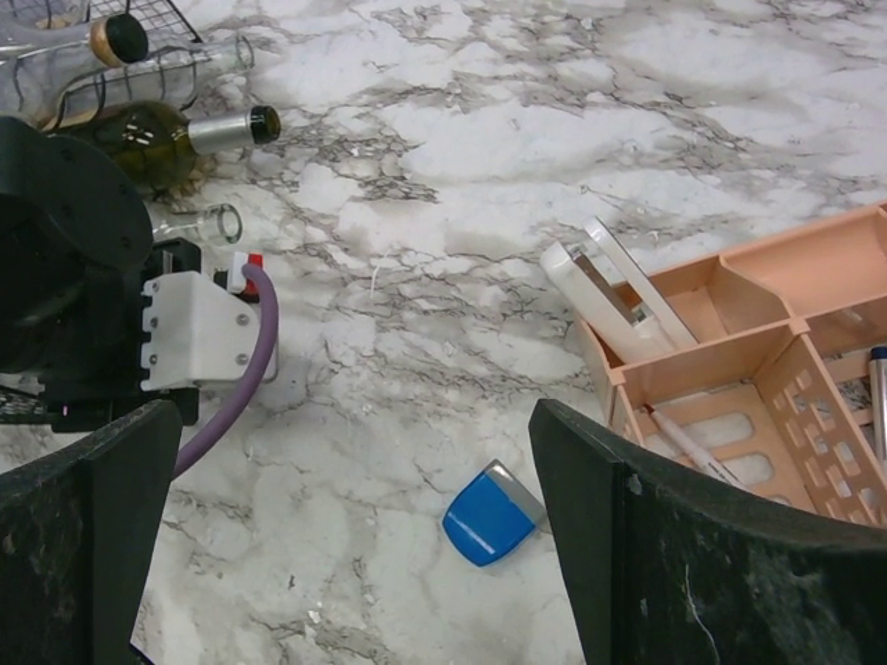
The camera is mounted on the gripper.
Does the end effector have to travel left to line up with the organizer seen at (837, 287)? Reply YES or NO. NO
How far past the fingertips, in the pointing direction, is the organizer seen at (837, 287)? Around 142 mm
